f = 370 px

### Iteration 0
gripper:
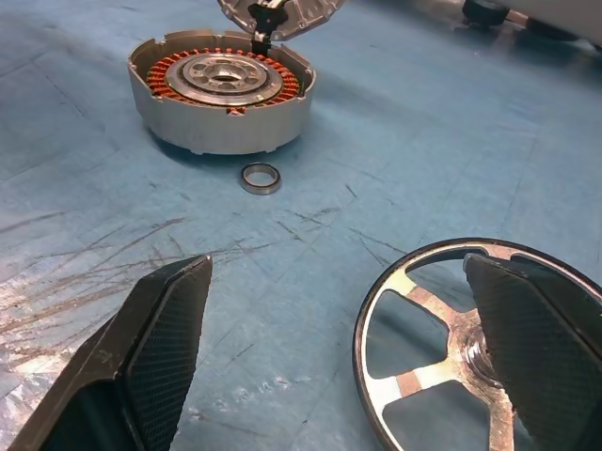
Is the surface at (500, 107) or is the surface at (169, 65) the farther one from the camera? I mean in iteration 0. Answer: It's the surface at (500, 107).
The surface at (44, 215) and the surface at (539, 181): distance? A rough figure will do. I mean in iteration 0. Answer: Roughly 27 cm in a straight line.

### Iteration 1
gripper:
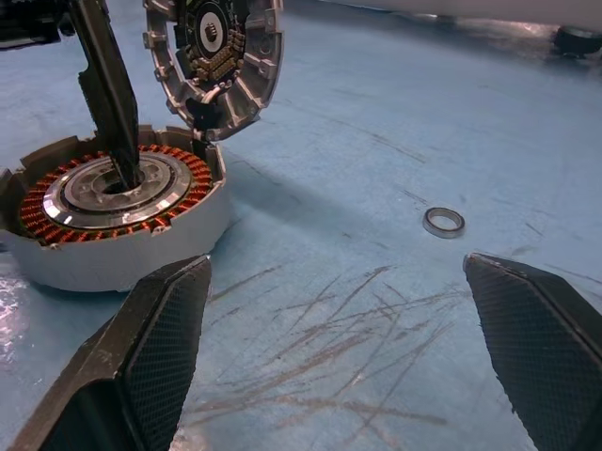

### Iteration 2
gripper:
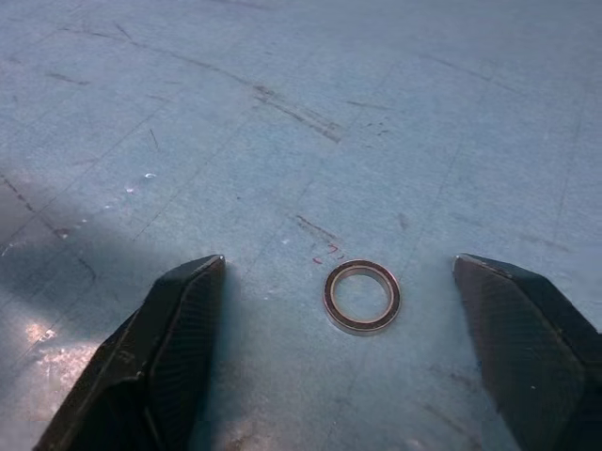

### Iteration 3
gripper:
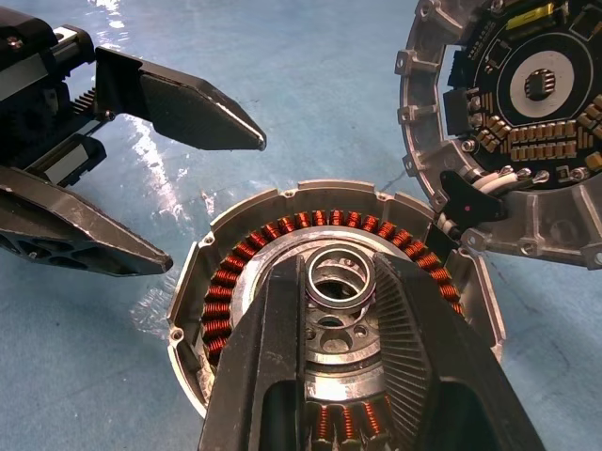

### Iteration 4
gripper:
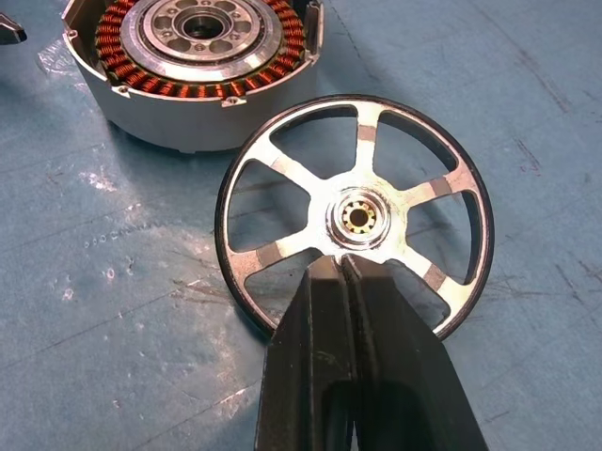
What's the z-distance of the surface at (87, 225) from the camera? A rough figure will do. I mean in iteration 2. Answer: It's 12 cm away.

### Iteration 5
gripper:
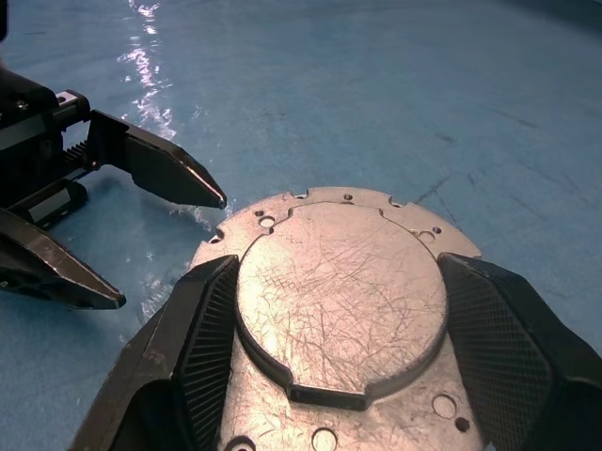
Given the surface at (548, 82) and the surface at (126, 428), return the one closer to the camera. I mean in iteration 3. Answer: The surface at (548, 82) is closer.
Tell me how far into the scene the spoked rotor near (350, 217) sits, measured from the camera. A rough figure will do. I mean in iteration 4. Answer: Roughly 11 cm.
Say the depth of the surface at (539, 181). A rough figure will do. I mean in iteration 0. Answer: I'd estimate 23 cm.
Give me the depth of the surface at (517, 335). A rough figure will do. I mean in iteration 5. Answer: Depth: 7 cm.
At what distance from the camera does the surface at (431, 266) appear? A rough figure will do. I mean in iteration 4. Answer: I'd say 10 cm.
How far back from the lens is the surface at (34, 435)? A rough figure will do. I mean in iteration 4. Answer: 10 cm, roughly.
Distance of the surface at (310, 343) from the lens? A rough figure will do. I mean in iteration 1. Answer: Looks like 14 cm.
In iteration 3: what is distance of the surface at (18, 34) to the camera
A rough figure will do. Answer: Roughly 11 cm from the viewpoint.
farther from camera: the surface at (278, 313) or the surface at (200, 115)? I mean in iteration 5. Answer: The farther one is the surface at (200, 115).
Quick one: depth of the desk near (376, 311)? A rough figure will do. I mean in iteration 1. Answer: It's about 15 cm away.
